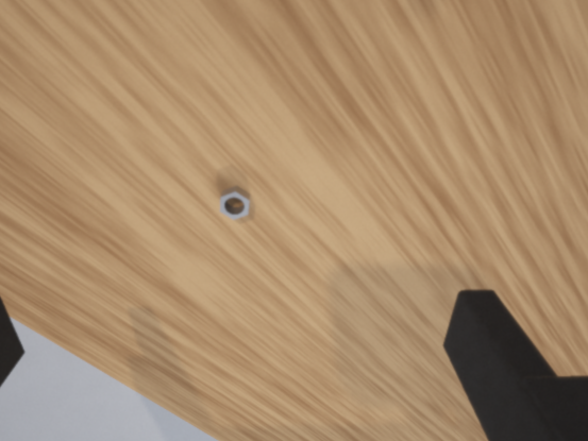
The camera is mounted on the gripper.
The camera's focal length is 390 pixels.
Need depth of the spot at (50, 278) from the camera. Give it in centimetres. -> about 15.2 centimetres
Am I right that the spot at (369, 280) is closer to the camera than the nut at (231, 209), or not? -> no
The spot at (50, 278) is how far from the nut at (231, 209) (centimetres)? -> about 8.0 centimetres
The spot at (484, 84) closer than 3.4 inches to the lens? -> no
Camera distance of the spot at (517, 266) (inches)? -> about 6.1 inches
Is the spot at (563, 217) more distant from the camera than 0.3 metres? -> no
